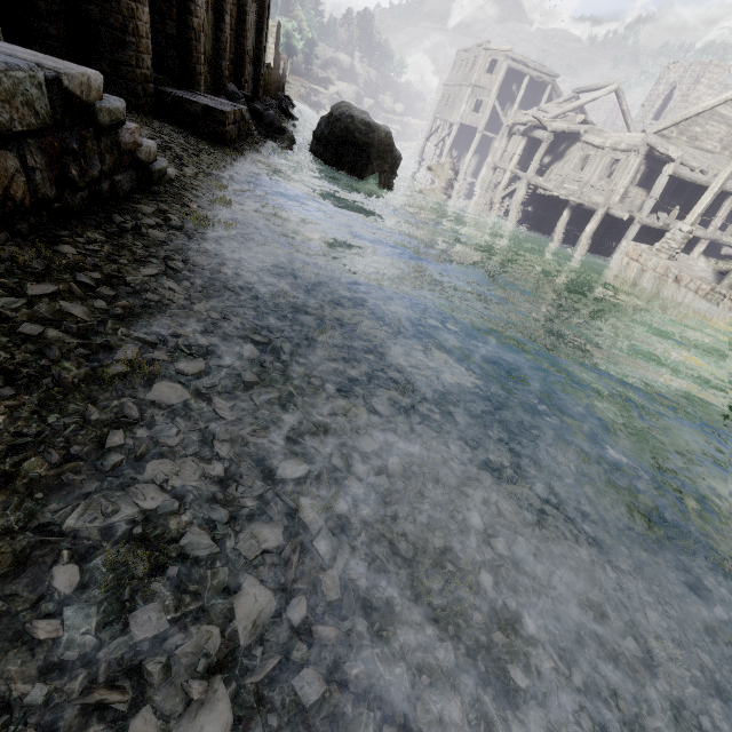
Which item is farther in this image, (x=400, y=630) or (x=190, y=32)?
(x=190, y=32)

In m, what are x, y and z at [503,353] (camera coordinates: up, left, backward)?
(0.22, -2.58, -6.84)

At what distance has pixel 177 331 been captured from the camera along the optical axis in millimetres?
3566

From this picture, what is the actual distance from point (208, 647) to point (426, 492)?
1997 millimetres

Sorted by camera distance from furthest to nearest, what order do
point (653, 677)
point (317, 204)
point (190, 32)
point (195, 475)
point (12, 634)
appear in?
point (190, 32) → point (317, 204) → point (653, 677) → point (195, 475) → point (12, 634)

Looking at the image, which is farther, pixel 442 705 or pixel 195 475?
pixel 195 475

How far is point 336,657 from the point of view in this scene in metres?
1.95

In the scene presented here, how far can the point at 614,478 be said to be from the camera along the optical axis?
184 inches

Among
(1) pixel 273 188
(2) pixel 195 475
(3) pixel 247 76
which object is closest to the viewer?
(2) pixel 195 475

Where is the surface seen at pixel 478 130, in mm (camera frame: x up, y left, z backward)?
(21353, -10235, -33250)

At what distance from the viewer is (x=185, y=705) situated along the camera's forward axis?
1.56 m

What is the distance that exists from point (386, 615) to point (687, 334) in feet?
47.0

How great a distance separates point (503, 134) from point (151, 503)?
1408 inches

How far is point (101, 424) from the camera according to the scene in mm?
2420

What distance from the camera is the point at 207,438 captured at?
271 cm

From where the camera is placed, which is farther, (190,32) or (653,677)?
(190,32)

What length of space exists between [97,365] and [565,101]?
37836mm

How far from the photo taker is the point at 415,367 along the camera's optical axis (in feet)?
17.0

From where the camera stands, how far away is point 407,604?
236 cm

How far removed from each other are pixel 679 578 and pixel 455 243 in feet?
41.1

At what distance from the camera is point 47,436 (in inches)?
86.9

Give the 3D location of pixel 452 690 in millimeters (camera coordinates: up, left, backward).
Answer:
(-1829, -487, -2064)

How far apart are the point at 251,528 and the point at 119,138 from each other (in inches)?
228
